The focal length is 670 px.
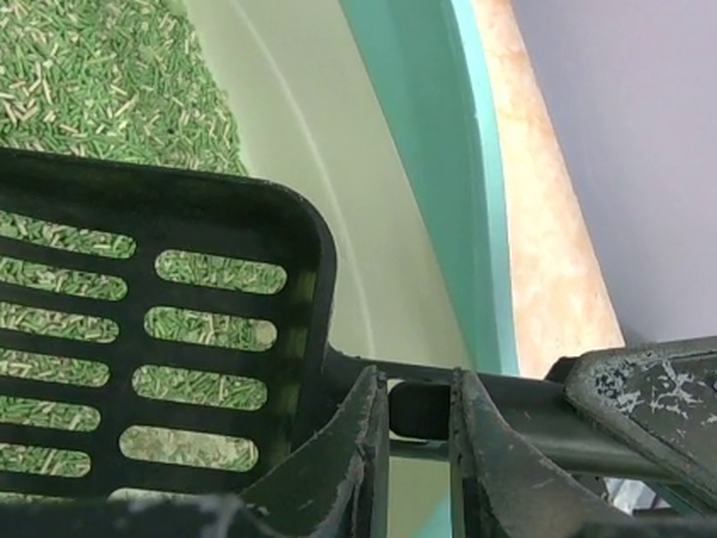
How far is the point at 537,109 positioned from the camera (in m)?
0.611

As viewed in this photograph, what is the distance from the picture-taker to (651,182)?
63.1cm

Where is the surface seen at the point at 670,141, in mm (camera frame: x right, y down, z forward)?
(296, -121, 610)

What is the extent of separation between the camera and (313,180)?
31.8cm

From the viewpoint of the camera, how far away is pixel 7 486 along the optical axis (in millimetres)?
161

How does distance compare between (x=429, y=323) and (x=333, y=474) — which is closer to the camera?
(x=333, y=474)

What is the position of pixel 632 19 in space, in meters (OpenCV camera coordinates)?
(0.253, -0.230, 0.600)

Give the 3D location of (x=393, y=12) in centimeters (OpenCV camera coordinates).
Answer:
(1.4, -9.7, 25.4)

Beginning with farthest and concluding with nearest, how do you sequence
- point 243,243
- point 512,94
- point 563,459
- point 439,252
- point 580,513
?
1. point 512,94
2. point 439,252
3. point 243,243
4. point 563,459
5. point 580,513

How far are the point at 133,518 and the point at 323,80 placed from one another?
283 millimetres

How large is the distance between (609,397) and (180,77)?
244 millimetres

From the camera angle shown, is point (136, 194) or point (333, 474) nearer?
point (333, 474)

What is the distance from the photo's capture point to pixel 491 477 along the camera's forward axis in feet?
0.277

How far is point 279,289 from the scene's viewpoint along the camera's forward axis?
0.171m

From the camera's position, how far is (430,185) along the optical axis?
0.907ft

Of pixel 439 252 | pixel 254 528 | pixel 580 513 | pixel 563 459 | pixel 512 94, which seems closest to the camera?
pixel 254 528

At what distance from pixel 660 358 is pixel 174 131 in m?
0.229

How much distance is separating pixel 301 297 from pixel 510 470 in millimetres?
84

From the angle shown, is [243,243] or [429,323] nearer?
[243,243]

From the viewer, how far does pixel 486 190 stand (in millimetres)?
235

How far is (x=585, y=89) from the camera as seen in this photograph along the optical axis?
0.643 m

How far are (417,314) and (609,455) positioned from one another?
0.162 metres

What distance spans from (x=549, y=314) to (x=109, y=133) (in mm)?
386
